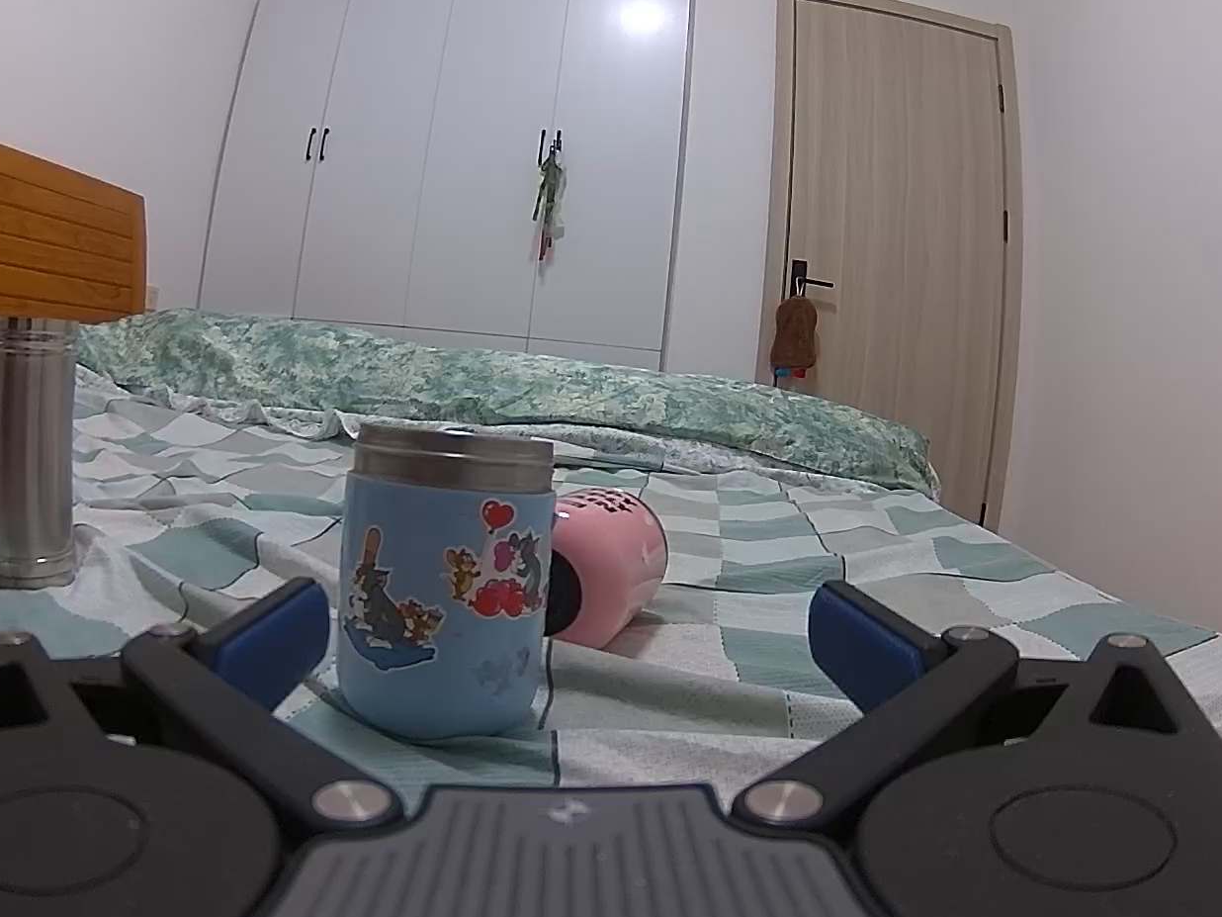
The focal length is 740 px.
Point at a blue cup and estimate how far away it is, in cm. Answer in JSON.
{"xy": [444, 589], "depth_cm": 24.2}
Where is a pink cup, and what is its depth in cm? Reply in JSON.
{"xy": [615, 569], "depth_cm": 35.5}
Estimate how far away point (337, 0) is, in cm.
242.2
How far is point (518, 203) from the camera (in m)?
2.360
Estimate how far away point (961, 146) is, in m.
2.201
